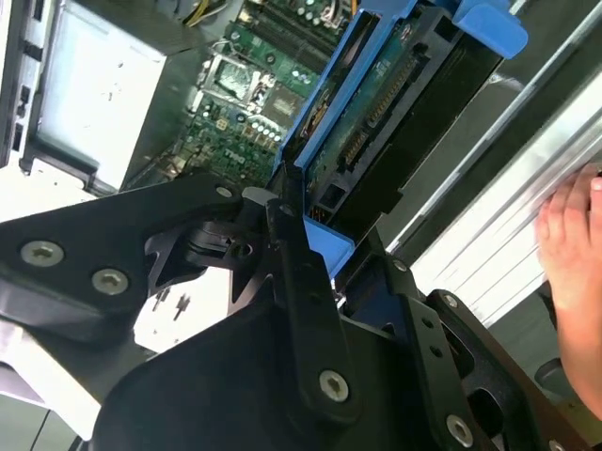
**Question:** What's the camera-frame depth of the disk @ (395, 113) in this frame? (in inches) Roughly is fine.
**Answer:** Estimated at 4 inches.

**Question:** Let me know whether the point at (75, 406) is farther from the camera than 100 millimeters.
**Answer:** no

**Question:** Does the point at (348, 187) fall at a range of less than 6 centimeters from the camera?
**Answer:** no

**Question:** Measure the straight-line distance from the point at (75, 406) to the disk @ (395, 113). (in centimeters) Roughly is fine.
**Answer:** It's about 10 centimeters.

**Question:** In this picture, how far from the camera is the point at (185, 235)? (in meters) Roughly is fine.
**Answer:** 0.10 meters.

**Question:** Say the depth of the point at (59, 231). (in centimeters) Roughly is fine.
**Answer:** About 7 centimeters.

